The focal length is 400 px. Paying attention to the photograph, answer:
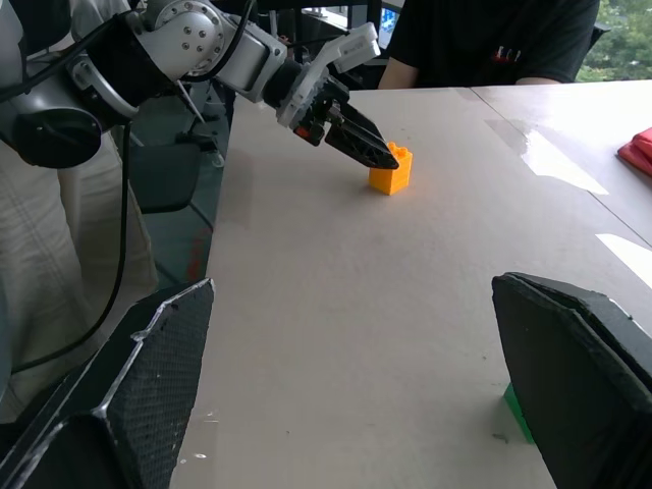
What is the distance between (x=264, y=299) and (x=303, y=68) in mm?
212

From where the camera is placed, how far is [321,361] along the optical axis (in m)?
0.257

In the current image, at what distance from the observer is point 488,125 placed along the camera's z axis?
1.764 feet

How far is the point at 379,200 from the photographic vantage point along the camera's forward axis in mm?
397

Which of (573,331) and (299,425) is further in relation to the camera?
(299,425)

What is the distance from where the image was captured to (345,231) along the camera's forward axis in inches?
14.20

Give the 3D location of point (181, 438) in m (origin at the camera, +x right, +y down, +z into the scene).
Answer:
(-0.028, 0.039, 0.079)

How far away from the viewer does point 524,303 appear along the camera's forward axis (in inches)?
3.32

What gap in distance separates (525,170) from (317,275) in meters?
0.282

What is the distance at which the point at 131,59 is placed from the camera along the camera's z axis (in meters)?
0.305

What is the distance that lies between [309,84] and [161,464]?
0.334 m

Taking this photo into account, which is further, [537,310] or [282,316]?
[282,316]

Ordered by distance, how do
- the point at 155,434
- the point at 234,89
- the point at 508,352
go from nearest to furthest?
the point at 155,434
the point at 508,352
the point at 234,89

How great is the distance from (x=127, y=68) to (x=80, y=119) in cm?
5.4

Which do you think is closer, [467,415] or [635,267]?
[467,415]

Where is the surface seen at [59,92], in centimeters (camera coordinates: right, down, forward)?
(-19.2, -11.4, 29.0)

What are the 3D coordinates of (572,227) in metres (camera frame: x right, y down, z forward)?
(0.229, -0.016, 0.358)

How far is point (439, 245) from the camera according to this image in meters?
0.344

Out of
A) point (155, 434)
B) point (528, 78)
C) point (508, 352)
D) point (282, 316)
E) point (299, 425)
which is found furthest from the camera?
point (528, 78)

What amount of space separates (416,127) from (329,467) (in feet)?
1.463

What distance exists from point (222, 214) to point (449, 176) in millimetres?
243

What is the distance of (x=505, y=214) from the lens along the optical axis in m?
0.376

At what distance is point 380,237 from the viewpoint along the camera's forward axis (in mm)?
353
